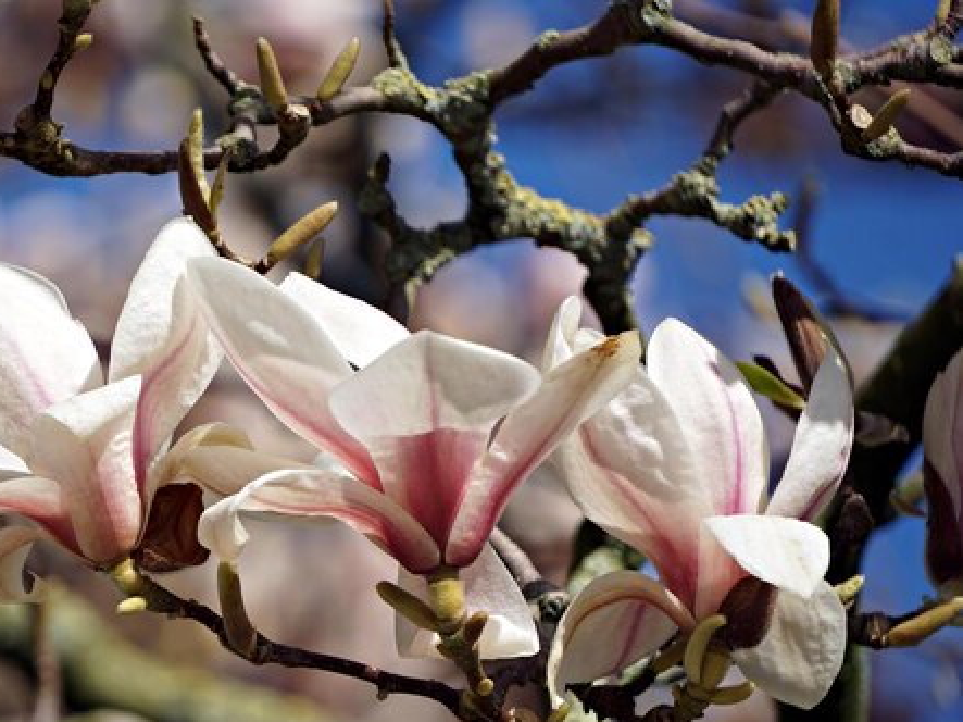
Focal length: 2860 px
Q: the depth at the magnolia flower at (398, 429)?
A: 675 mm
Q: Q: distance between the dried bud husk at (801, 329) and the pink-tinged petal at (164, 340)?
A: 173 mm
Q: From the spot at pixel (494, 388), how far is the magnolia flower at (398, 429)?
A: 27 mm
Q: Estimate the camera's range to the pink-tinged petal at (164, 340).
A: 707 mm
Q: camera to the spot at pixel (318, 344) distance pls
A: 675 mm
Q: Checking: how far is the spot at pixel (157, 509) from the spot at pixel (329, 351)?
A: 89 mm
